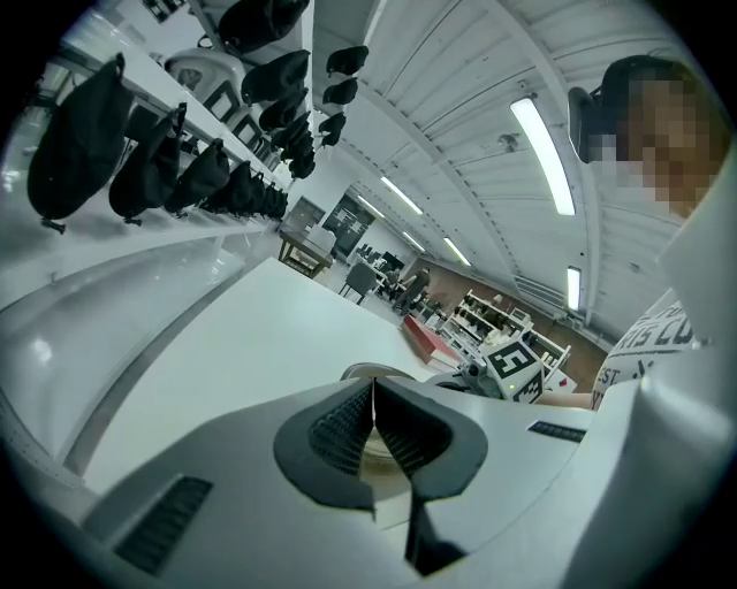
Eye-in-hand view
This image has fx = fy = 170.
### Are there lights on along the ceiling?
Yes, several long ceiling lights are on.

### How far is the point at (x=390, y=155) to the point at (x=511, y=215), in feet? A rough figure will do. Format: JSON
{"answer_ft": 8}

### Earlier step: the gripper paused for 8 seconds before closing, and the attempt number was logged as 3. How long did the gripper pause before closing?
It paused for 8 seconds.

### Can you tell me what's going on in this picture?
A fisheye view past a gripper's dark jaws shows a white surface in a workshop-like room, with a person in a cap close by on the right and rows of dark hanging items on the left.

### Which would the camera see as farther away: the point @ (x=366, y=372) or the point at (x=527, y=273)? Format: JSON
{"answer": "point at (x=527, y=273)"}

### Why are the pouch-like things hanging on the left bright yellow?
They aren't yellow; the hanging items on the left are black.

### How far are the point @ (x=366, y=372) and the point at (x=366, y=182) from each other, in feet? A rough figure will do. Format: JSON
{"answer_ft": 16}

